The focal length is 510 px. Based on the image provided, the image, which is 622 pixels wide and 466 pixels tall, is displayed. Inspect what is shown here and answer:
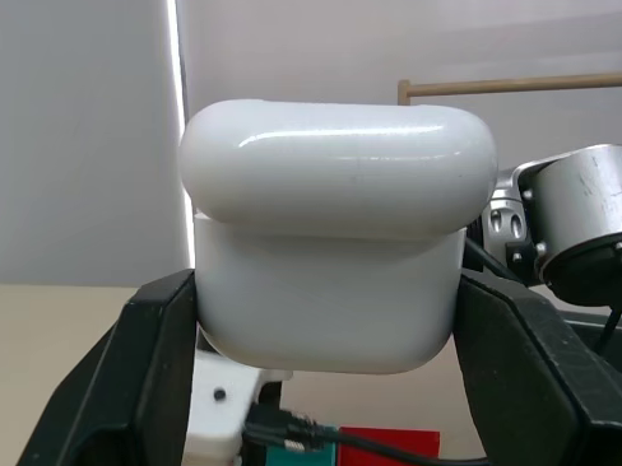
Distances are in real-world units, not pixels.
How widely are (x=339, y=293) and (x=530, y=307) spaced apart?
0.032 metres

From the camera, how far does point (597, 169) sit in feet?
0.781

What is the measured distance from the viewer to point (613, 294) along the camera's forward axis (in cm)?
23.5

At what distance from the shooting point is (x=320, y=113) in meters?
0.081

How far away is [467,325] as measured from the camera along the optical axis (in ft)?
0.308

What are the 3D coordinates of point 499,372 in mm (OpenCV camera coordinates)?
(29, 22, 78)

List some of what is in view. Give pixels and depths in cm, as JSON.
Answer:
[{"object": "case", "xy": [339, 246], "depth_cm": 9.0}]

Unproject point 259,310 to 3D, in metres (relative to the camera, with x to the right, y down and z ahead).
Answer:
(-0.010, 0.014, 0.093)

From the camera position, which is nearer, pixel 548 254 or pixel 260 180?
pixel 260 180

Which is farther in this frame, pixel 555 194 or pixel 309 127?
pixel 555 194

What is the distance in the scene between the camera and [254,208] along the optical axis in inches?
3.16

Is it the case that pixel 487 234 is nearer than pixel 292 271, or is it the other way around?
pixel 292 271

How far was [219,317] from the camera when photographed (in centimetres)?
9.4

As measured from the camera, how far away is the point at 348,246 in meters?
0.090

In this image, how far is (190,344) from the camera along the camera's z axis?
0.304ft

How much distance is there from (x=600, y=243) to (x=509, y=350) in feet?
0.585
